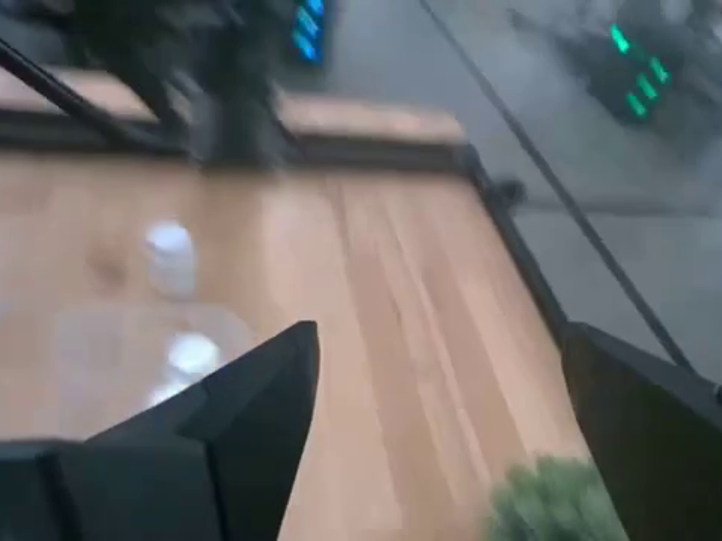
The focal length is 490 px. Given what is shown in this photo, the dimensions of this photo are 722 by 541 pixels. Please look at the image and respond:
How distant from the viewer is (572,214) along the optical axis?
2.334 m

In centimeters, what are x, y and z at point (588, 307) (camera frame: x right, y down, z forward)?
(92.9, 15.0, 191.2)

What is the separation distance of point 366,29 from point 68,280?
324.2 cm

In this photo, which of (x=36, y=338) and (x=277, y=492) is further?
(x=36, y=338)

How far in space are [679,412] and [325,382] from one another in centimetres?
44.0

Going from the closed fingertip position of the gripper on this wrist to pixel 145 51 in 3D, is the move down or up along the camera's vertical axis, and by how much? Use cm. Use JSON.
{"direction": "up", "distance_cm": 16.6}

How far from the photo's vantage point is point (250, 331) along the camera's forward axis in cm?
51.2

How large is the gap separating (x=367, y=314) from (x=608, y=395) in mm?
476

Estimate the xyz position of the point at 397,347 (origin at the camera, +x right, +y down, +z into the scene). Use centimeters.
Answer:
(4.1, 8.5, 53.4)

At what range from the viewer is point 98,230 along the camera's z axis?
56.1 cm

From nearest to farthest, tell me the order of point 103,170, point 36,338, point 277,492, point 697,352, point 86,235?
point 277,492
point 36,338
point 86,235
point 103,170
point 697,352

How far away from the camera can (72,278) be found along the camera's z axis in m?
0.512

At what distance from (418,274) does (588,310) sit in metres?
1.547

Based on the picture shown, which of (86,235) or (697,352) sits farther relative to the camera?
(697,352)

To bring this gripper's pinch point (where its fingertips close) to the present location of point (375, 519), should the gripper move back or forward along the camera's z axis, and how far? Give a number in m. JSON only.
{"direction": "forward", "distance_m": 0.302}

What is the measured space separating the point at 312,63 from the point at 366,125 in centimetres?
207.8

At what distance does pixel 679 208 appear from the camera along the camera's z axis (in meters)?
2.618

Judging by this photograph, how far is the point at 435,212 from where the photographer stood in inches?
27.82

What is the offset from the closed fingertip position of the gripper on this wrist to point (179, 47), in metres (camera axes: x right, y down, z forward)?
(-0.143, -0.172, 0.233)

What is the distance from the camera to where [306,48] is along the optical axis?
2.595 meters

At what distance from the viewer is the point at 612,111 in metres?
3.280

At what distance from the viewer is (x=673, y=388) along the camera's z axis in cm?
6.8

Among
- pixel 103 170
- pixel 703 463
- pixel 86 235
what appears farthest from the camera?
pixel 103 170

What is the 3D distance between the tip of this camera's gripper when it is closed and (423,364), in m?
0.428

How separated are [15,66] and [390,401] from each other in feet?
1.771

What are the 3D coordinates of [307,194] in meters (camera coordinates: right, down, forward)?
(-0.072, -0.105, 0.675)

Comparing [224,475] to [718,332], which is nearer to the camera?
[224,475]
